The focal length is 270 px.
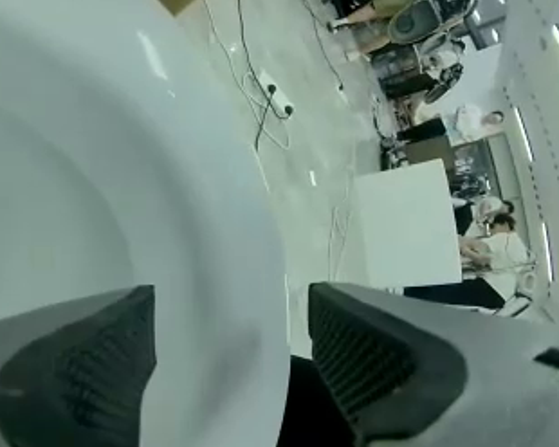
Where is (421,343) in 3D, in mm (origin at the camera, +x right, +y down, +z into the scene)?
(39, 34, 73)

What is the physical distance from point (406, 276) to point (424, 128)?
7.344 ft

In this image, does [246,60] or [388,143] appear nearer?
[246,60]

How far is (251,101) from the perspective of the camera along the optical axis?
0.926 m

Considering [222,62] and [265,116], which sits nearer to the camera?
[222,62]

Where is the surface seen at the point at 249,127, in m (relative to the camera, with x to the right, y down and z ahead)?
(-0.100, -0.335, 0.908)

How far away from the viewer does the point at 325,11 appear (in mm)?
2143

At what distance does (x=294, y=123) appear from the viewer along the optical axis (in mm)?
1217

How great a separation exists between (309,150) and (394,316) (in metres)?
1.290

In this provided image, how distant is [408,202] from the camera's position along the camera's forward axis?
178.0cm

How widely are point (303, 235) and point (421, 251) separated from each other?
100.8 centimetres

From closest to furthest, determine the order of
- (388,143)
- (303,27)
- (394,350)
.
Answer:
(394,350)
(303,27)
(388,143)

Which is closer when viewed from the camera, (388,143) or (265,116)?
(265,116)

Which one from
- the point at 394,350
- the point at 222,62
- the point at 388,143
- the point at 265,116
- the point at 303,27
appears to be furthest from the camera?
the point at 388,143

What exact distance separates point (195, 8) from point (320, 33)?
151.7cm

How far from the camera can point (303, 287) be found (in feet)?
3.715

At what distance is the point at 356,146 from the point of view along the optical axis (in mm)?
2058

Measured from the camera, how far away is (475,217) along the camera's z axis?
299.1cm

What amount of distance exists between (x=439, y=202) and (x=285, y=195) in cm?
120.5

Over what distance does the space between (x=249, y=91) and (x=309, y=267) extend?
75.8 cm

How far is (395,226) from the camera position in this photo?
70.88 inches

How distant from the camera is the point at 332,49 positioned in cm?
205.8

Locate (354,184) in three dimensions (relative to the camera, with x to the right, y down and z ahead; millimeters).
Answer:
(517, -254, 1867)
